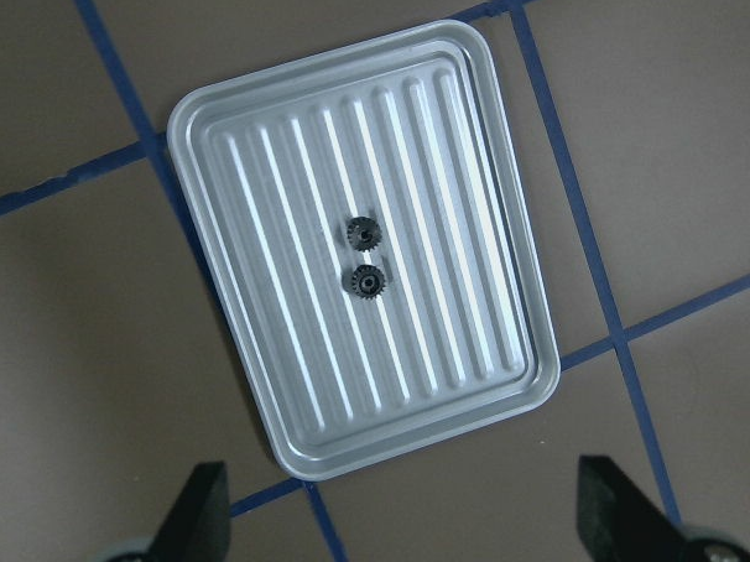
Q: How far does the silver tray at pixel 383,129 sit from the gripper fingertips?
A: 0.243 m.
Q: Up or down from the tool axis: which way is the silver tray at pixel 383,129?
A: Up.
